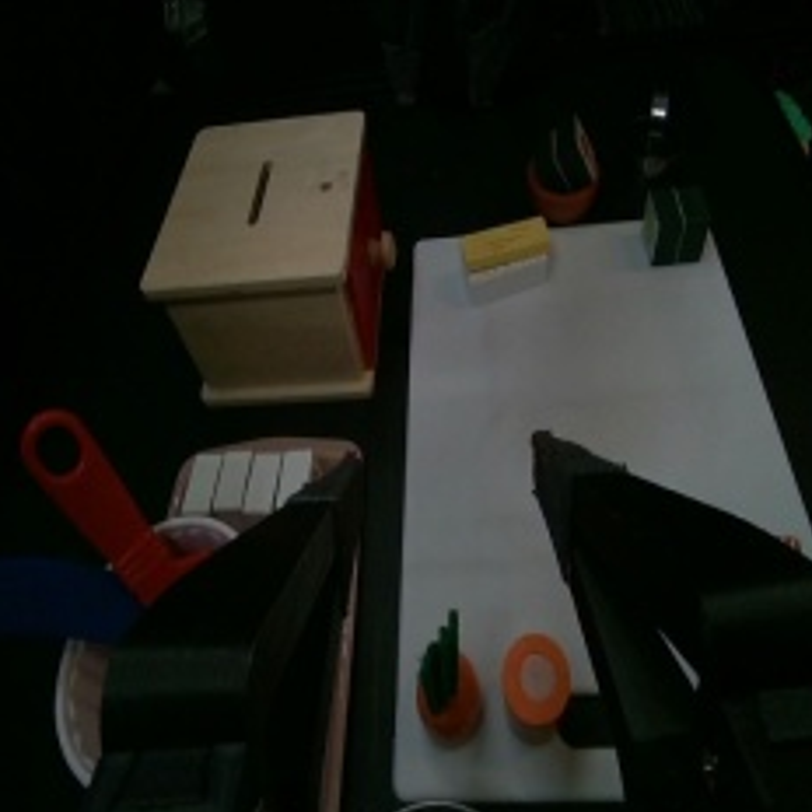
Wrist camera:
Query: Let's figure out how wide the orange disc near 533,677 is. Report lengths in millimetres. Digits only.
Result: 32
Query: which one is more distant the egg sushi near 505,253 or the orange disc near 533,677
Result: egg sushi
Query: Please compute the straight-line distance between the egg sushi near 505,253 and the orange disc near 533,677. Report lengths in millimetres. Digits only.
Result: 224
